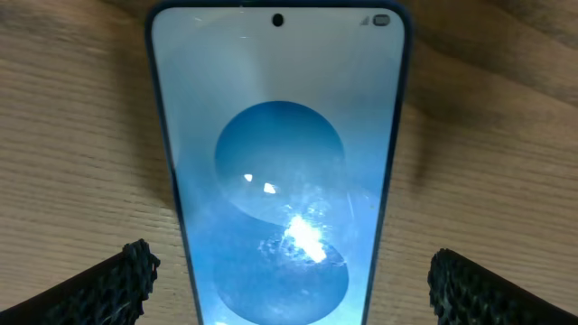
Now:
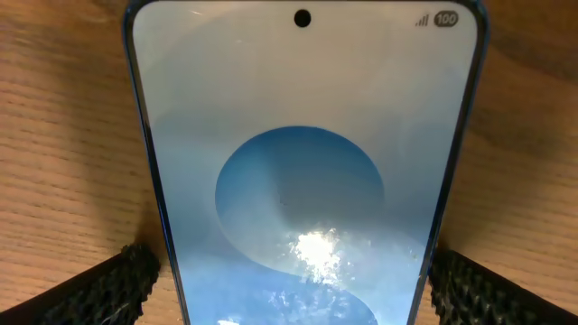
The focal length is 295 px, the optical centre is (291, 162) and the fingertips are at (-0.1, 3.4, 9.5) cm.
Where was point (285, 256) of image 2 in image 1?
[270, 208]
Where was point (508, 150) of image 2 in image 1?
[442, 121]
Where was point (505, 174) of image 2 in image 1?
[441, 140]
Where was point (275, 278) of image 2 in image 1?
[263, 228]
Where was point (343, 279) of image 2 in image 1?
[317, 227]
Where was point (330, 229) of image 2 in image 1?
[305, 185]
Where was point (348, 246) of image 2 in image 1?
[319, 199]
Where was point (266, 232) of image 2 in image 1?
[255, 188]
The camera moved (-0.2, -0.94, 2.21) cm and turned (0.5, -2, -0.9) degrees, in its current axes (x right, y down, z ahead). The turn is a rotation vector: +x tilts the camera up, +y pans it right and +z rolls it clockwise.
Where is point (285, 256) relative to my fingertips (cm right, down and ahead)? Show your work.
In image 1: (270, 208)
Lens distortion: small
With the camera's turn undone = (270, 208) rotated by (-0.5, 2, 0.9) degrees = (280, 210)
Shift in y = 210 - 256 = -46 px
Pixels from centre = 210 - 162 = 48 px
Depth = (focal length · move down - pixels from centre · move ahead) / shift = (295 · (-0.94) - 48 · 2.21) / (-46) = (-277.3 - 106.08) / (-46) = -383.38 / (-46) = 8.3 cm
Right of the camera = (x - centre x) · depth / focal length = (285 - 291) · 8.3 / 295 = -0.2 cm
Down from the camera = (y - centre y) · depth / focal length = (256 - 162) · 8.3 / 295 = 2.6 cm
From the fingertips = (right, down, depth) - fingertips = (-0.2, 2.6, 8.3) - (-0.1, 3.4, 9.5) = (-0.1, -0.8, -1.2) cm
Between the fingers? maybe
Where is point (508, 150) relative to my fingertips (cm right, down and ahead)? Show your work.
In image 1: (442, 121)
Lens distortion: small
With the camera's turn undone = (442, 121) rotated by (-0.5, 2, 0.9) degrees = (456, 125)
Shift in x = 456 - 508 = -52 px
Pixels from centre = 456 - 291 = 165 px
Depth = (focal length · move right - pixels from centre · move ahead) / shift = (295 · (-0.2) - 165 · 2.21) / (-52) = (-59 - 364.65) / (-52) = -423.65 / (-52) = 8.1 cm
Right of the camera = (x - centre x) · depth / focal length = (508 - 291) · 8.1 / 295 = 6.0 cm
Down from the camera = (y - centre y) · depth / focal length = (150 - 162) · 8.1 / 295 = -0.3 cm
From the fingertips = (right, down, depth) - fingertips = (6.0, -0.3, 8.1) - (-0.1, 3.4, 9.5) = (6.1, -3.7, -1.4) cm
Between the fingers? no
